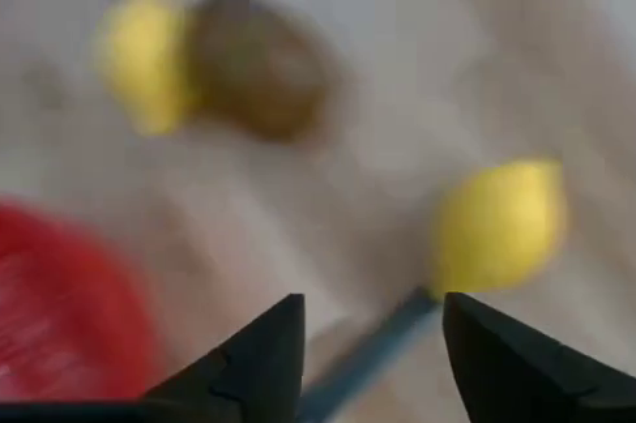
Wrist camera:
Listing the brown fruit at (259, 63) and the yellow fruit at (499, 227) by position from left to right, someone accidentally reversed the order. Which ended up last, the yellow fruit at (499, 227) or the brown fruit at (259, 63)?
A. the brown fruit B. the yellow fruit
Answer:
A
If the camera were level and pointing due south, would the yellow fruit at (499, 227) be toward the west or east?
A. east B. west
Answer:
B
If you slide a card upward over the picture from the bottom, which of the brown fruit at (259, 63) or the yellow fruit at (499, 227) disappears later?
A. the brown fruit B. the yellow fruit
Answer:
A
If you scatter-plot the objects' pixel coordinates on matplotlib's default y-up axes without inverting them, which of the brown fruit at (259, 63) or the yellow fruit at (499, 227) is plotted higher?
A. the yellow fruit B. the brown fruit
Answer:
A
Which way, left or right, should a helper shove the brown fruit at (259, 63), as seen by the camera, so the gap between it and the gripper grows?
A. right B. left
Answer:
B
